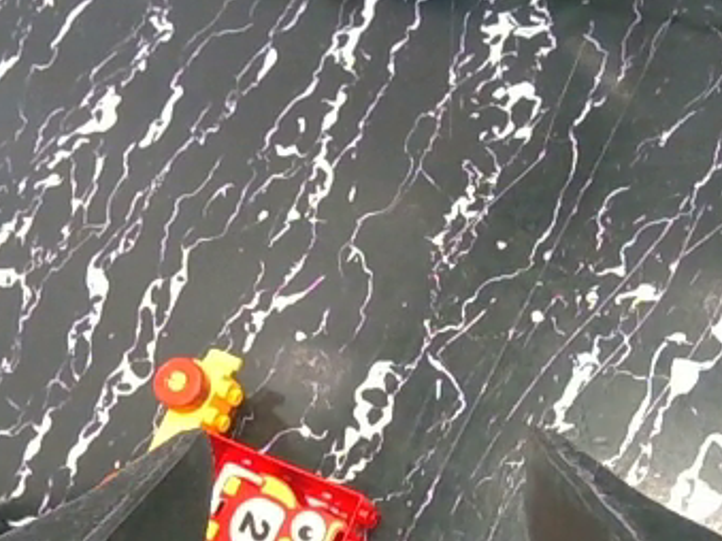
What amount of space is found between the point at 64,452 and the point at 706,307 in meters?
0.38

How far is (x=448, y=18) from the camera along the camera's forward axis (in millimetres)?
554

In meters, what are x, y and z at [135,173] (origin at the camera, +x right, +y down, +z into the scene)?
(-0.155, -0.066, 0.584)

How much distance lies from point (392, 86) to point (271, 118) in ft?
0.28

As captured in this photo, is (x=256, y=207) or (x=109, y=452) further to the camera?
(x=256, y=207)

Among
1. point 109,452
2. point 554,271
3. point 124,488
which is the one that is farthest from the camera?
point 109,452

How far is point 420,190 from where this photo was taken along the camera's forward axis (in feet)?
1.65

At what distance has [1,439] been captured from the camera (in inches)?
20.57

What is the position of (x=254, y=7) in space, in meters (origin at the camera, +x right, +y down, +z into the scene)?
(-0.076, -0.188, 0.618)

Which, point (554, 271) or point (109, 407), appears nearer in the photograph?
point (554, 271)

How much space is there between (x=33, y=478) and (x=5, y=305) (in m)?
0.13

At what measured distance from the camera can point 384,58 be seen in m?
0.56

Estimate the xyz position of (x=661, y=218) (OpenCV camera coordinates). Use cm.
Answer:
(16.0, -2.7, 44.4)

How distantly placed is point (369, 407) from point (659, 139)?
0.713 ft

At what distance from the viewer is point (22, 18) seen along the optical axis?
703 millimetres

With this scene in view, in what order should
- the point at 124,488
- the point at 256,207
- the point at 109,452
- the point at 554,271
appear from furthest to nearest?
1. the point at 256,207
2. the point at 109,452
3. the point at 554,271
4. the point at 124,488

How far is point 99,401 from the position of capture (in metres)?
0.51

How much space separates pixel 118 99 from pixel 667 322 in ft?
1.37

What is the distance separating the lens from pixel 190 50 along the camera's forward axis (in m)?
0.62

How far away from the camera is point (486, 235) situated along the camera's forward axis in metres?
0.47

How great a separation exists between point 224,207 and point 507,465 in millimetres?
250

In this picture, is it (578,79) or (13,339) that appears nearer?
(578,79)

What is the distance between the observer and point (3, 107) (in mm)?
663
